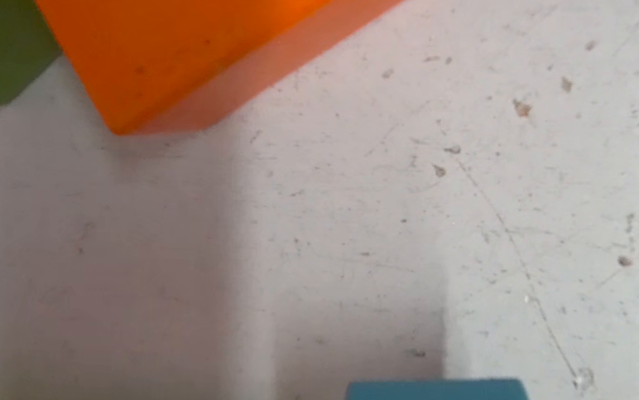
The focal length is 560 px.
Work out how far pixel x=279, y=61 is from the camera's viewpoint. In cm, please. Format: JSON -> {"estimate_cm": 10.1}
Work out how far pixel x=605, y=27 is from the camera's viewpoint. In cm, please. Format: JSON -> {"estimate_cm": 9.8}
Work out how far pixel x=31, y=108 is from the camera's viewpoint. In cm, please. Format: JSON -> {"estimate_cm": 13.6}
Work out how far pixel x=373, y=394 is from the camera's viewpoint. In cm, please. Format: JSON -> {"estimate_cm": 8.9}
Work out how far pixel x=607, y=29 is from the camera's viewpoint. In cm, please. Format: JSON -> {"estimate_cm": 9.8}
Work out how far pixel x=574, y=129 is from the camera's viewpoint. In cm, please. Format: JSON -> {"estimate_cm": 10.2}
